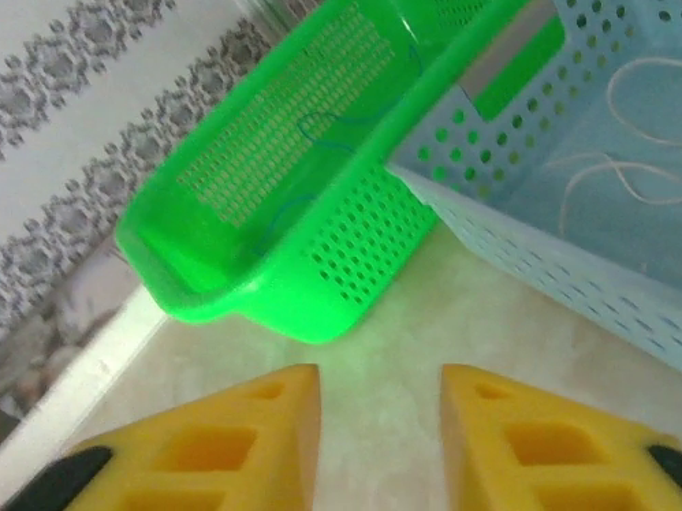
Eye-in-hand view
the blue basket @ (543, 183) offset from gripper (L/R) (millimetres; positive means right) ... +99
distance from camera to the blue basket @ (543, 183) (millimetres) ... 322
